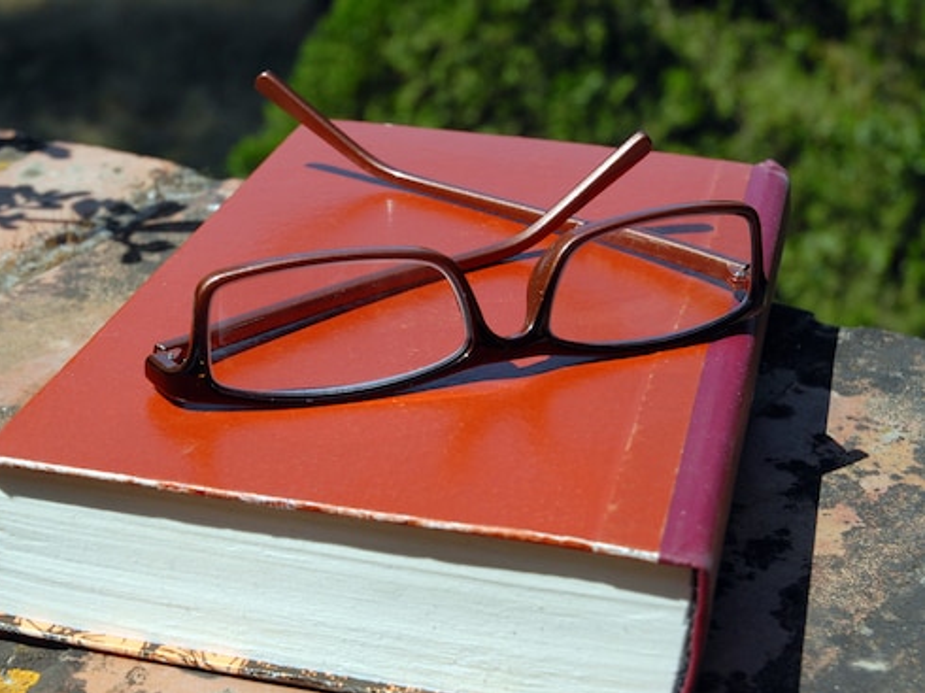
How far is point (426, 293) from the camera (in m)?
0.59
